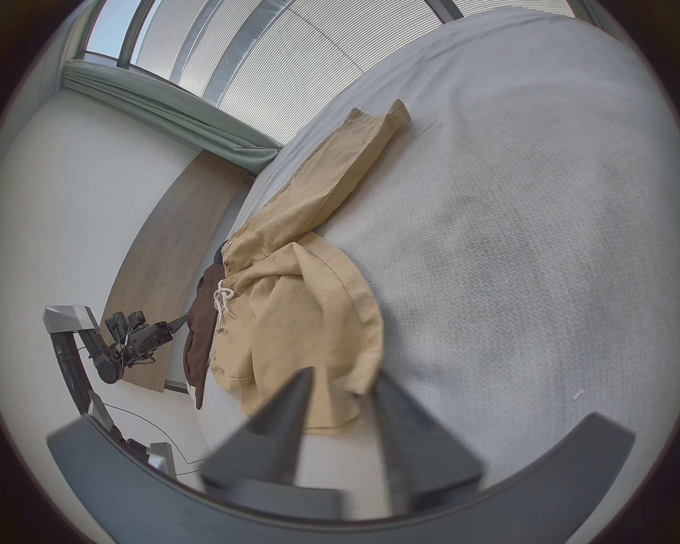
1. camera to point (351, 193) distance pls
180 millimetres
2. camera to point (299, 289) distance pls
166 millimetres
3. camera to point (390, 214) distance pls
129 millimetres
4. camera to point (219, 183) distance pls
1035 millimetres
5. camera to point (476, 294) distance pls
70 millimetres
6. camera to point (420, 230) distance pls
106 millimetres
